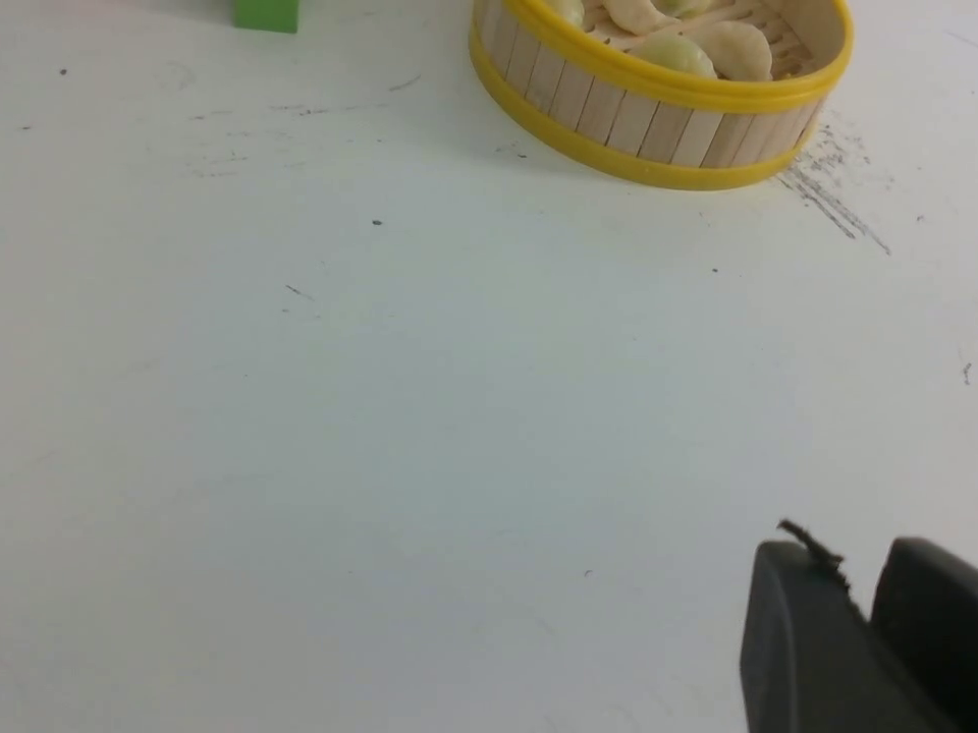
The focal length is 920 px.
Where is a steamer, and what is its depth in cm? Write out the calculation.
Pixel: (649, 111)
Opposite edges: (489, 95), (828, 95)
Size in pixels = 828 - 489 = 339 px
Real size ≈ 19.1 cm
Depth = focal length · real size / size in pixels = 920 · 19.1 / 339 = 51.8 cm
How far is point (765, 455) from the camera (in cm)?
40.9
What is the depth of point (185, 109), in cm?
47.4
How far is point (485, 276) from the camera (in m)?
0.443
